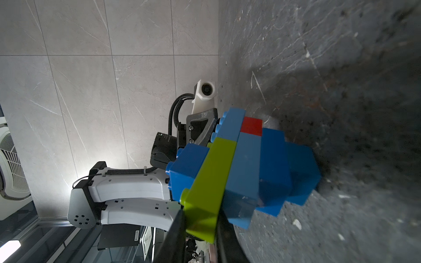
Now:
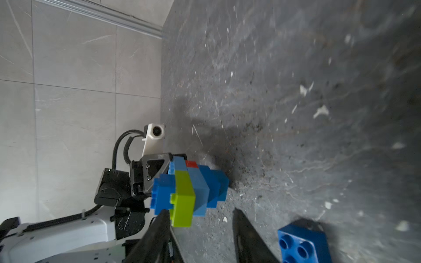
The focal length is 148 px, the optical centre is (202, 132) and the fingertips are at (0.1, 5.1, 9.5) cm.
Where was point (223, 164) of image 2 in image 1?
[302, 131]
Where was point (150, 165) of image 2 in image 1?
[194, 127]
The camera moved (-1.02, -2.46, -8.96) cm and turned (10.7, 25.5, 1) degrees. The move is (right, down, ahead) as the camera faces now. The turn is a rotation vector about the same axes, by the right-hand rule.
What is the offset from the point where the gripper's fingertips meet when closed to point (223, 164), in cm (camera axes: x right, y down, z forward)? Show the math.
Match in image 1: (302, 131)
Lens distortion: small
With the camera's turn undone = (302, 131) rotated by (-10.7, -25.5, -1) degrees = (225, 156)
Parallax in y = 156 - 164 = -8 px, too small to triangulate
Depth by eye: about 23.7 cm
Right of the camera: about 3.3 cm
Down from the camera: about 4.9 cm
From the fingertips = (right, down, depth) - fingertips = (3.3, 4.9, 23.7) - (0.1, 5.1, 9.5) = (3.2, -0.2, 14.2) cm
Between the fingers? no
